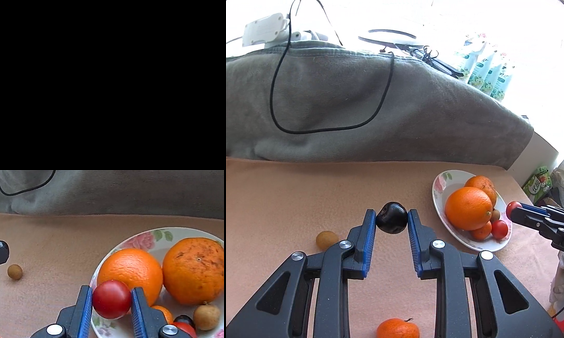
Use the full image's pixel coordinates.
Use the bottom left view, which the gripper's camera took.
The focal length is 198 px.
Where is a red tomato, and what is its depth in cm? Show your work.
Position in the image: (112, 299)
Endpoints: (112, 280), (112, 319)
Size in the image = 319 - 280 = 39 px
Physical size: about 2.4 cm
Distance from the camera = focal length * physical size / size in the image = 198 * 2.4 / 39 = 12.2 cm
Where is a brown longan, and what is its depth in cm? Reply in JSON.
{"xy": [205, 317], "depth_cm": 15.8}
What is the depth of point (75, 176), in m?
0.28
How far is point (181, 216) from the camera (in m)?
0.29
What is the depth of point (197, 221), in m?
0.28
